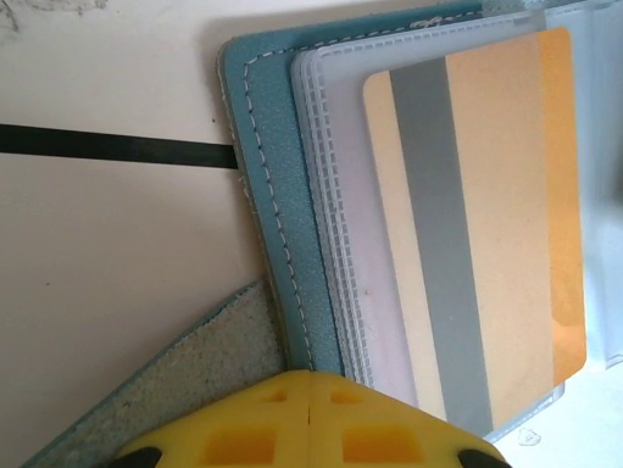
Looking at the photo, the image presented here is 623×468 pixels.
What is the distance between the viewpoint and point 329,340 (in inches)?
3.43

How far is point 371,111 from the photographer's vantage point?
81mm

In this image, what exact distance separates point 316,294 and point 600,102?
83mm

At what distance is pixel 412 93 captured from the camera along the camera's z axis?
0.281 ft

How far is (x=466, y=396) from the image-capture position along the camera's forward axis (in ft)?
0.347

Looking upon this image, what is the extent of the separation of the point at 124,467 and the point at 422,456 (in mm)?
39

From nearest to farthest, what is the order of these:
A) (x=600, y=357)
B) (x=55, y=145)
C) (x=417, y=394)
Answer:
1. (x=55, y=145)
2. (x=417, y=394)
3. (x=600, y=357)

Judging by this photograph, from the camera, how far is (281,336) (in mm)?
88

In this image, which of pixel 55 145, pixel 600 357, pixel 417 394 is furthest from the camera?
pixel 600 357

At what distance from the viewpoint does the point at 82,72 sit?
0.222 feet

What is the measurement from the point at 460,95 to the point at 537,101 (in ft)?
0.069

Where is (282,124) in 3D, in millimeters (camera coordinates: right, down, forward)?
(-5, -17, 76)

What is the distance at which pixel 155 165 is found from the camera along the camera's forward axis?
0.075 metres

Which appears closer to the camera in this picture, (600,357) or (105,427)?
(105,427)

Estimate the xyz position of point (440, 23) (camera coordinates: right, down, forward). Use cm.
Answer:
(2.5, -4.0, 9.0)

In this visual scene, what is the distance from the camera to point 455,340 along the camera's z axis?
100 millimetres

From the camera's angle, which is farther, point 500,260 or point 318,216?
point 500,260

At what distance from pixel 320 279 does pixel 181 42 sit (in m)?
0.045

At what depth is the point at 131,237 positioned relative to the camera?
75 mm

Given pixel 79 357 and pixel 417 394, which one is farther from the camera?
pixel 417 394

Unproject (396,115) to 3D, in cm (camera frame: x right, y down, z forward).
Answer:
(1.5, -2.1, 8.4)

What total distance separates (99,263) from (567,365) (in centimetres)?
11.1
